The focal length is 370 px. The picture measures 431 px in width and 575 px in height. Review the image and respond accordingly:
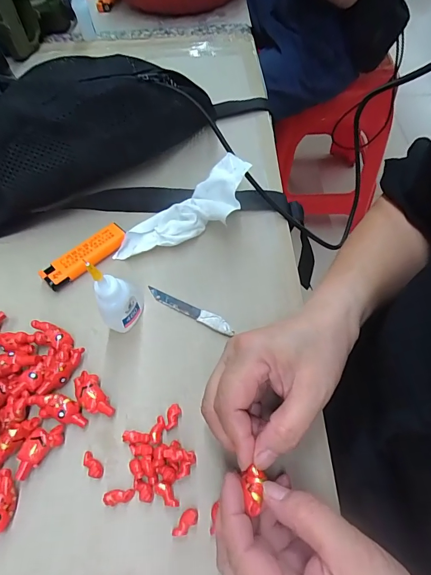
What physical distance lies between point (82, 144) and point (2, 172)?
0.234 ft

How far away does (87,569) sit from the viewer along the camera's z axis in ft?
0.724

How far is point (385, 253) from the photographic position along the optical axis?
0.292 metres

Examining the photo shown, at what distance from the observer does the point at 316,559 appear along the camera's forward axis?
0.187 m

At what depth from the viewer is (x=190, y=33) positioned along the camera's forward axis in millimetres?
571

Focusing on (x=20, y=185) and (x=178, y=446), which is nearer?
(x=178, y=446)

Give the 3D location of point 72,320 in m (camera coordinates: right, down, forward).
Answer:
(-0.120, 0.028, 0.306)

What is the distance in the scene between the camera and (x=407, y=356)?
216 mm

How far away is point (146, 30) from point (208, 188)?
16.26 inches

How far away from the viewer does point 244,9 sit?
26.21 inches

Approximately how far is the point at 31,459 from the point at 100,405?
0.053 meters

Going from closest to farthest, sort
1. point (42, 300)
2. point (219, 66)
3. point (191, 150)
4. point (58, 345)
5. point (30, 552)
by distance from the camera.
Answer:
1. point (30, 552)
2. point (58, 345)
3. point (42, 300)
4. point (191, 150)
5. point (219, 66)

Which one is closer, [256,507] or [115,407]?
[256,507]

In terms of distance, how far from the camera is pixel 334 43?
0.767 metres

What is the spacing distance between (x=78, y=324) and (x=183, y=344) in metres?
0.090

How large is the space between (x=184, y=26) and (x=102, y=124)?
38.1 cm

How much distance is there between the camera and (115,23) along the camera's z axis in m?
0.602

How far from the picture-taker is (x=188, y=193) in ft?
1.209

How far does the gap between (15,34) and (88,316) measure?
0.451 metres

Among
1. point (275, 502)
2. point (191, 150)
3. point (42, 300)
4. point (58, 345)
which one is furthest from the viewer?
point (191, 150)

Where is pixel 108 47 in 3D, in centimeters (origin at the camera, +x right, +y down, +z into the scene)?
(-16.3, -36.5, 55.8)

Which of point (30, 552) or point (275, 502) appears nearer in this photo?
point (275, 502)

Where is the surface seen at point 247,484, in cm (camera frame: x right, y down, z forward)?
(1.8, 11.3, 21.1)
